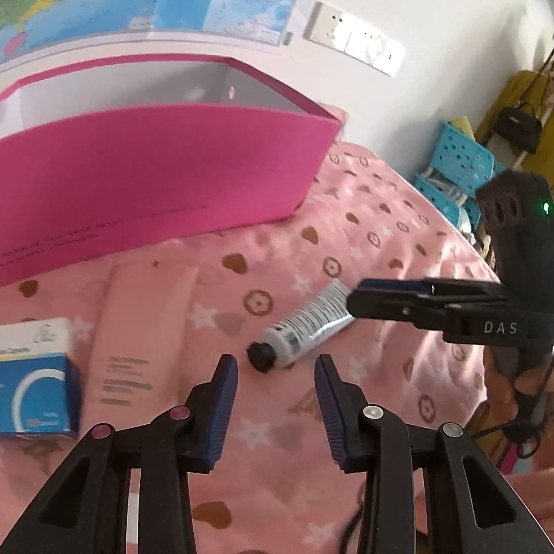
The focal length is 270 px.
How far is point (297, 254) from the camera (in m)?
0.221
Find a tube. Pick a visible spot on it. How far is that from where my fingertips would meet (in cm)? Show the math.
Where the fingertips would meet: at (276, 363), depth ≈ 13.1 cm
Tube: at (288, 339), depth ≈ 14.5 cm
Ahead = object depth − fingertip depth = 14.5 − 13.1 = 1.4 cm
Right of the fingertips ≈ 0.7 cm
Down from the fingertips ≈ -0.9 cm
Distance = √(ahead² + right² + down²) = √(1.4² + 0.7² + (-0.9)²) = 1.8 cm
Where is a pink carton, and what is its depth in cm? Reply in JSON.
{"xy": [89, 159], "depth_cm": 10.5}
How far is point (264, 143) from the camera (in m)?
0.159
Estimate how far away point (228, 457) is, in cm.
11.7
